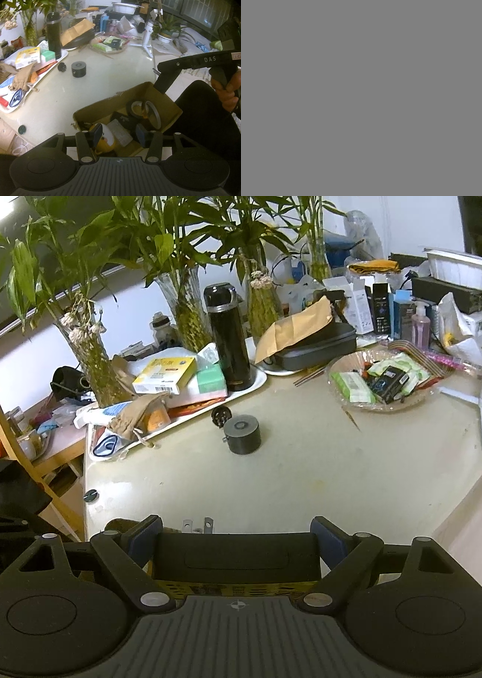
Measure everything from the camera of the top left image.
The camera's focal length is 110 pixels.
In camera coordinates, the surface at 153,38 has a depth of 144.6 cm.
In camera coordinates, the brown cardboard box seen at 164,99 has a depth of 29.0 cm.
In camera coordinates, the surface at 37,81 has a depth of 32.7 cm.
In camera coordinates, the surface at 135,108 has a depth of 32.8 cm.
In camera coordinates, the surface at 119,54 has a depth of 57.3 cm.
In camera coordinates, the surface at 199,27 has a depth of 139.6 cm.
